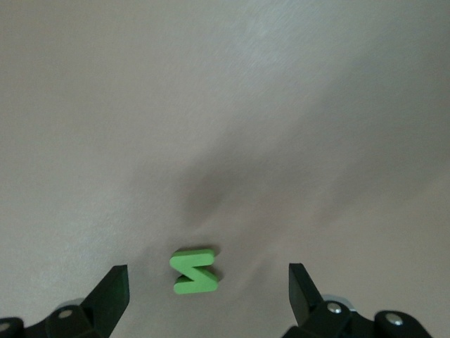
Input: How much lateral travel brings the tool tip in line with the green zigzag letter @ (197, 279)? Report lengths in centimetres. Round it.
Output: left 1
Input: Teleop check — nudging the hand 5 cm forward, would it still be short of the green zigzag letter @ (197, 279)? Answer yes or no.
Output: No.
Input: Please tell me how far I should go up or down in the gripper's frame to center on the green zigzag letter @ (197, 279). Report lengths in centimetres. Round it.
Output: down 2
